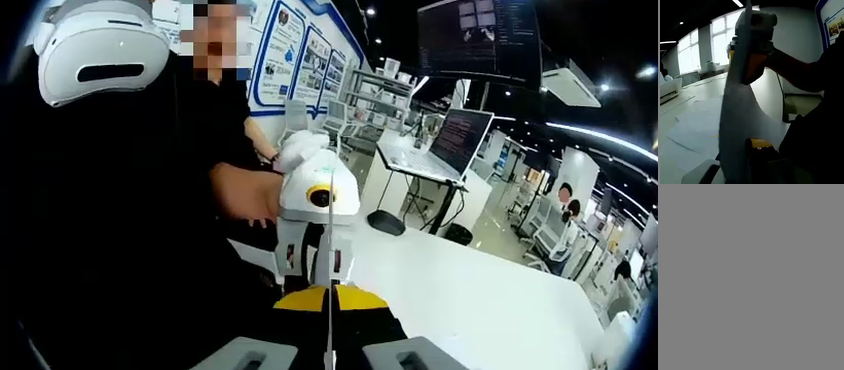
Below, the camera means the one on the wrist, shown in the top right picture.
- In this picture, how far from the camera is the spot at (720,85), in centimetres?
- Around 77.8 cm.
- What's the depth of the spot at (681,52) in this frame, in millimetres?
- Roughly 2941 mm from the viewpoint.
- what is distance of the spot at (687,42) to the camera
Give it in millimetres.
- It's 2729 mm away.
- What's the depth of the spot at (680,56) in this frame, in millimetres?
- Roughly 3031 mm.
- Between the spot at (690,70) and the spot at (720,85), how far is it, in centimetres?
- approx 327.2 cm
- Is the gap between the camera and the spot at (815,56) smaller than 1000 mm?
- nope
